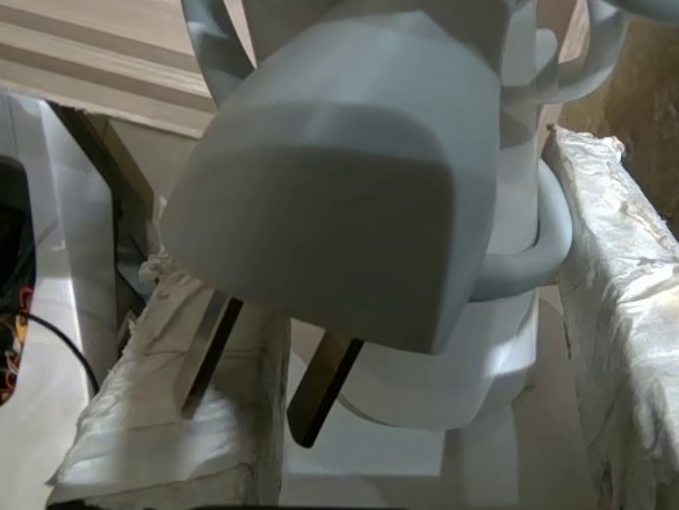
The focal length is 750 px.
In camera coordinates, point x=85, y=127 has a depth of 0.818 m.
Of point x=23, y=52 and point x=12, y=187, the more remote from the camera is point x=12, y=187.
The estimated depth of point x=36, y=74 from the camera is 0.577 m.
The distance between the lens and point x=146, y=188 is 0.953 m.
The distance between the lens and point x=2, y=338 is 0.922 m.
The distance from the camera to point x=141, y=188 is 0.924 m.
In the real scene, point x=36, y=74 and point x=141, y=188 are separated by 0.353 m, point to point.
